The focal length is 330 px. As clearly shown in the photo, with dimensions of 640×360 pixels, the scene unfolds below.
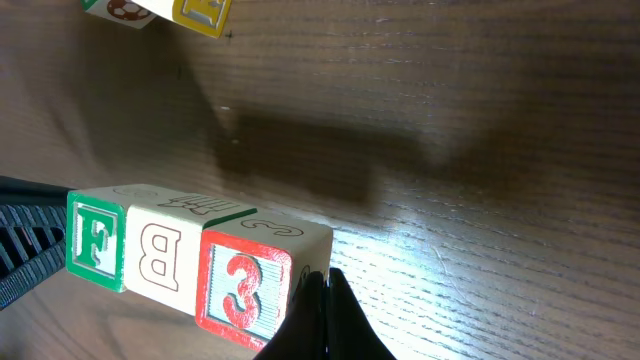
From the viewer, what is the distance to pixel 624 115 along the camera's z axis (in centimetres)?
10.0

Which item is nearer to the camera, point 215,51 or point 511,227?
point 511,227

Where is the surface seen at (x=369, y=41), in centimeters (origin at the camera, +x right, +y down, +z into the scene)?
(2.1, -5.5, 13.1)

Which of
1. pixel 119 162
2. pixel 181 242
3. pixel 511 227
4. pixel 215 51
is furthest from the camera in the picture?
pixel 119 162

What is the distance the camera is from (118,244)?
0.107 meters

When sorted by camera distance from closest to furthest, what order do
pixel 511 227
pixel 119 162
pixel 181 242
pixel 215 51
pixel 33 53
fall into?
pixel 181 242, pixel 511 227, pixel 215 51, pixel 119 162, pixel 33 53

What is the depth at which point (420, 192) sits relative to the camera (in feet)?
0.423

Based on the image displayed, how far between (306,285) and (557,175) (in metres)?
0.093

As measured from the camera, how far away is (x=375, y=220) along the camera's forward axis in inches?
5.44

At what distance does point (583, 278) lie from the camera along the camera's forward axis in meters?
0.109

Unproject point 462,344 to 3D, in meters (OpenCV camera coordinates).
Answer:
(0.058, 0.066, 0.129)

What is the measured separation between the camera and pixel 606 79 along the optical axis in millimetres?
100

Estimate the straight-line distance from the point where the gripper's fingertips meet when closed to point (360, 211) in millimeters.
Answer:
54

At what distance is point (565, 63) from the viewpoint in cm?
10.4

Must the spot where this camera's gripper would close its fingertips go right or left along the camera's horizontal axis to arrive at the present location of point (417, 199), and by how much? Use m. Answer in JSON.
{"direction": "right", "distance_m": 0.040}

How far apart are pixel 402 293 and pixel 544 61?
10.1 cm

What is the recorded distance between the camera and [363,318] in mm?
66

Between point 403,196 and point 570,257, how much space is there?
5.9cm

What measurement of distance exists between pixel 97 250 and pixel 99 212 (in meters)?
0.013

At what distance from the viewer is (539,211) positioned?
0.112 meters

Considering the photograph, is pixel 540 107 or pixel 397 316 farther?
pixel 397 316

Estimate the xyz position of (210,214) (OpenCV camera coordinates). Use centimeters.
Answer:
(-3.4, 1.1, 10.2)

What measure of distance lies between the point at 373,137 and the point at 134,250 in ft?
0.317

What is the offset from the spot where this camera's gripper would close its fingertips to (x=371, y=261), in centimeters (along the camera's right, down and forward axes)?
(2.4, 0.1, 4.7)

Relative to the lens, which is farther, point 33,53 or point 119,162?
point 33,53

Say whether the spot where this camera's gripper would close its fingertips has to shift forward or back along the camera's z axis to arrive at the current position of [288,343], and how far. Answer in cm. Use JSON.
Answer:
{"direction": "back", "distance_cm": 3.8}

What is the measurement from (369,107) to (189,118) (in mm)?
102
